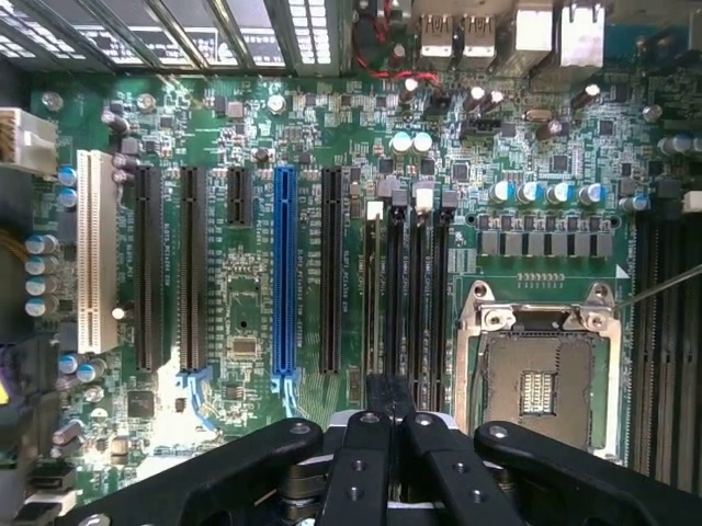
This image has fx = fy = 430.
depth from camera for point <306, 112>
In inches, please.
Looks like 7.5 inches.
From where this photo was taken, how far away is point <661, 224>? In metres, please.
Point <661, 224> sits about 0.192 metres away.
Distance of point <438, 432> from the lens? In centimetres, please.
10.7 centimetres, roughly.
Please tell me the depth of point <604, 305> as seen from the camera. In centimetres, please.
It's 19.5 centimetres away.
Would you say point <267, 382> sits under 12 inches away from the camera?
Yes.
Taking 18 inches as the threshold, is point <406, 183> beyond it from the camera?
No.
